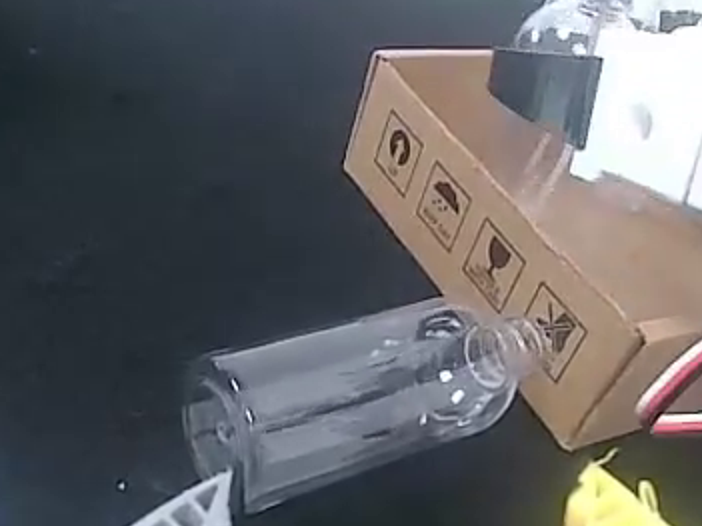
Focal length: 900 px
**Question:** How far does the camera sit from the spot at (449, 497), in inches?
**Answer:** Estimated at 10.5 in.

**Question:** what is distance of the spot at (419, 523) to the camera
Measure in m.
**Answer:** That's 0.257 m.

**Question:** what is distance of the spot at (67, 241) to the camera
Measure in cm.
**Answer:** 30.6 cm or so.

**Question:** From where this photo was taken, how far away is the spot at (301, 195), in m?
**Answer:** 0.361 m, roughly.

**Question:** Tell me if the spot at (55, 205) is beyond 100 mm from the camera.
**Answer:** Yes

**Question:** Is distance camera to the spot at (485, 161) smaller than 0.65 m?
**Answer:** Yes

